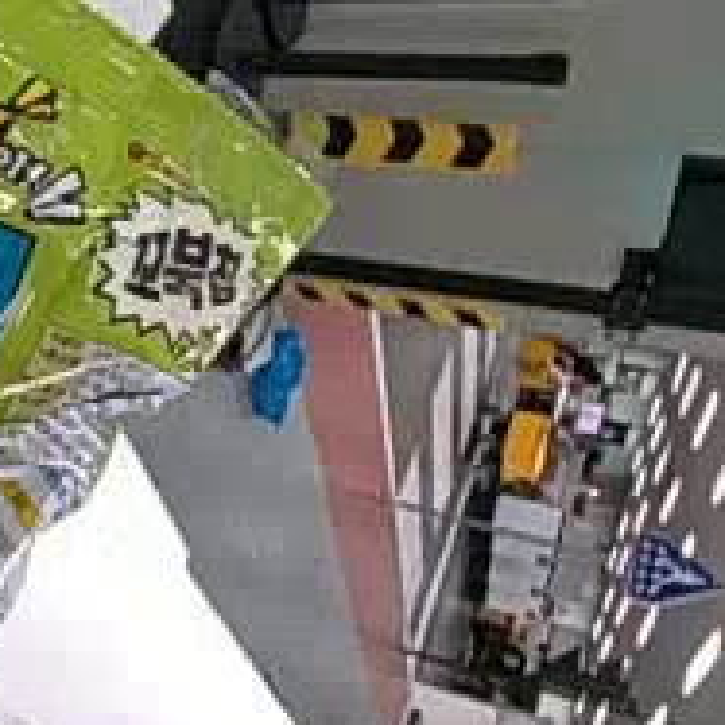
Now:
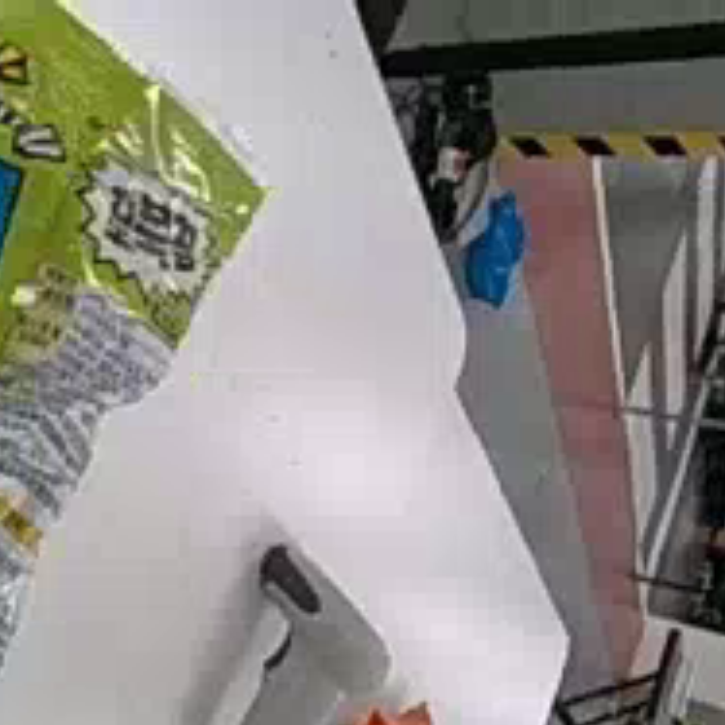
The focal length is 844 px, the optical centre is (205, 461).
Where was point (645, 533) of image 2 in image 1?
[412, 613]
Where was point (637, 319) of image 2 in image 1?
[410, 417]
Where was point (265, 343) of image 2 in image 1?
[21, 609]
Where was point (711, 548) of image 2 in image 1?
[473, 619]
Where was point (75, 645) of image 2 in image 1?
out of view
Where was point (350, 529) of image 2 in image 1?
[86, 712]
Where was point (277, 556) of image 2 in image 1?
out of view
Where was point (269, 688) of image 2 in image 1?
out of view
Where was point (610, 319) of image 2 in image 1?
[384, 425]
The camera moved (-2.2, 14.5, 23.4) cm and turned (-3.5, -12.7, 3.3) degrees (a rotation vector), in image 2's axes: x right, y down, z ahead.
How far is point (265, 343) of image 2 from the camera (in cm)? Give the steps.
Same point in image 1: (21, 609)
Lens distortion: small
With the camera's turn undone = (21, 609) rotated by (3.5, 12.7, -3.3) degrees = (219, 558)
Shift in y = 558 - 343 = 215 px
Pixels from centre = 558 - 461 = 97 px
Depth = (focal length * move down - pixels from centre * move ahead) / shift = (844 * 14.5 - 97 * 23.4) / 215 = (12238 - 2269.8) / 215 = 9968.2 / 215 = 46.4 cm
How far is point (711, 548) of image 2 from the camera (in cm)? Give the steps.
Same point in image 1: (473, 619)
Lens distortion: small
With the camera's turn undone = (473, 619) rotated by (3.5, 12.7, -3.3) degrees = (703, 557)
Shift in y = 557 - 548 = 9 px, too small to triangulate
Depth by eye: about 914.6 cm
